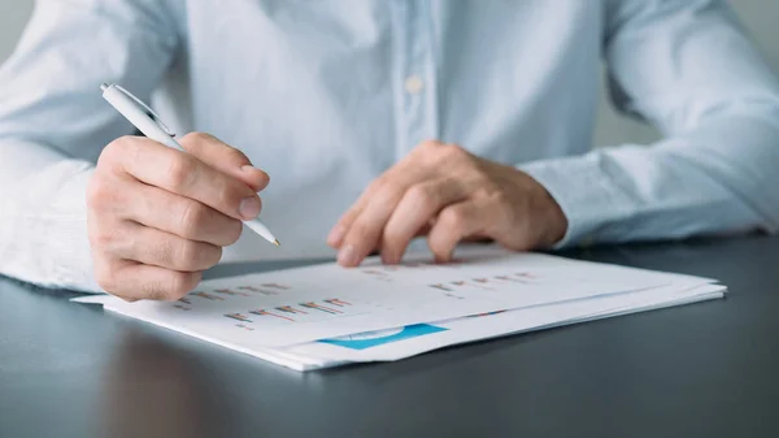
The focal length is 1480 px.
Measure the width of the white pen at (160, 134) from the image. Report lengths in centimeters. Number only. 1.0
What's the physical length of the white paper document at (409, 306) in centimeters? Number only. 33.1
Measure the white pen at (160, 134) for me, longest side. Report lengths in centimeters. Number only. 12.3
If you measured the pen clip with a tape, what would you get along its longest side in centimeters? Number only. 4.5
